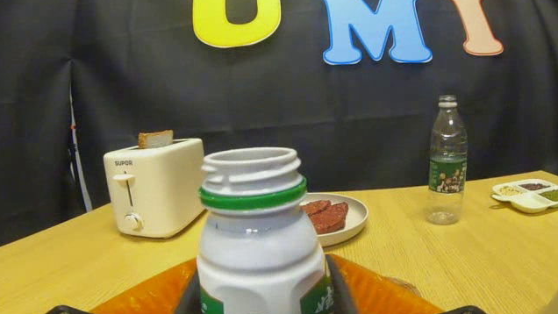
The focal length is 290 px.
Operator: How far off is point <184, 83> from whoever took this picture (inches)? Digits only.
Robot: 29.5
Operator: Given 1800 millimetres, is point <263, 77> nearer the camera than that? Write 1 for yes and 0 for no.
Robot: 1
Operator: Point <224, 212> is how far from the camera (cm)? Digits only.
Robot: 9.4
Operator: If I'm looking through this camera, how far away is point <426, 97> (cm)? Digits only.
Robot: 71.7
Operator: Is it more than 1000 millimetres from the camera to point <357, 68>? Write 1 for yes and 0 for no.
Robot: 0
